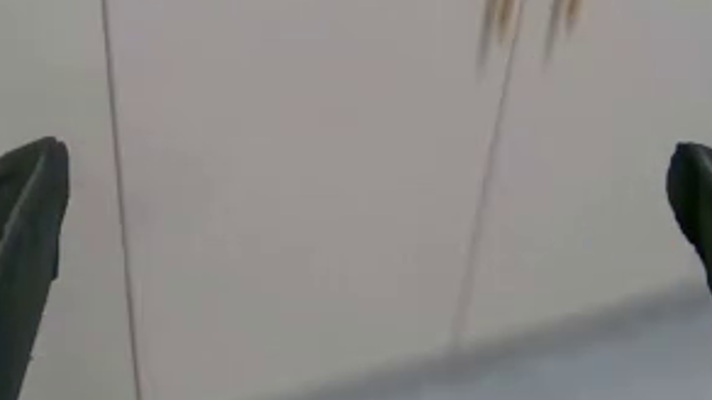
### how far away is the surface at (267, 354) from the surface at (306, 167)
They're about 27.7 cm apart.

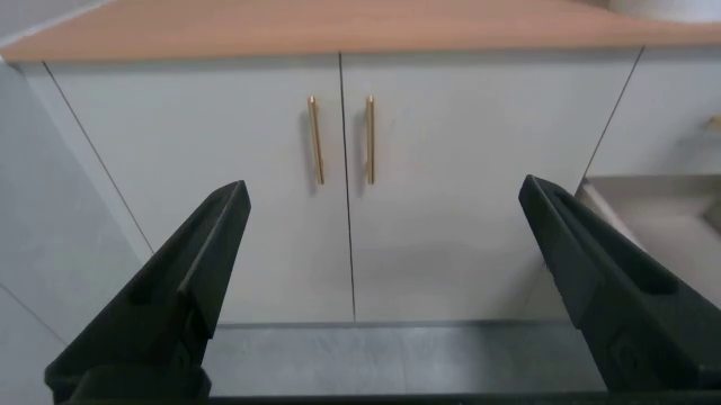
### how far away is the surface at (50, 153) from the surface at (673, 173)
They're about 103.9 cm apart.

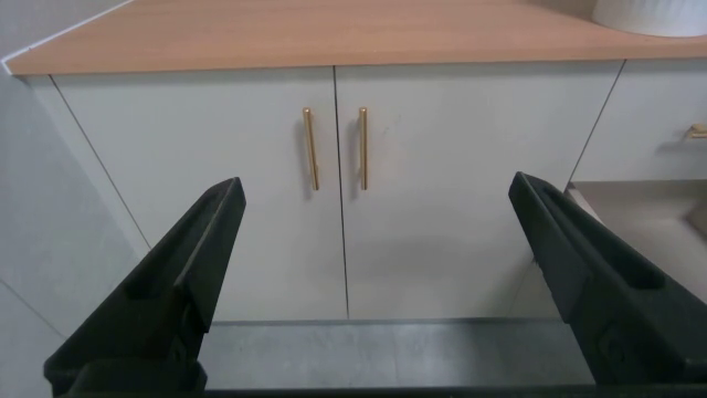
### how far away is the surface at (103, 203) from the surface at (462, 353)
They're about 94.8 cm apart.

